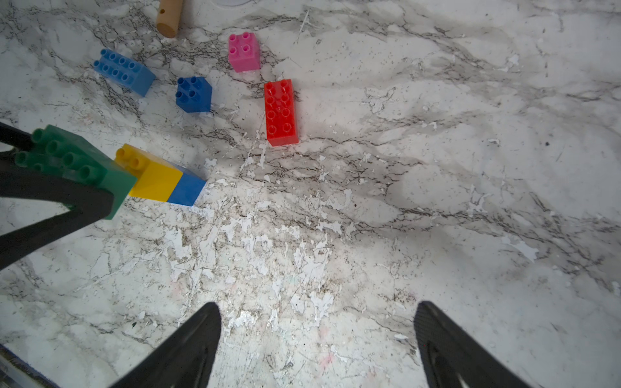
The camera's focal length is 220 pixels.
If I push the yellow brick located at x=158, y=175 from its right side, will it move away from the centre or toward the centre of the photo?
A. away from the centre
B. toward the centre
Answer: A.
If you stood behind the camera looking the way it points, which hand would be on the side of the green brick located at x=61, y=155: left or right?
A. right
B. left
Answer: B.
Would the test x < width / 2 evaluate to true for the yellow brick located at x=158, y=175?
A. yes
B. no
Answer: A.
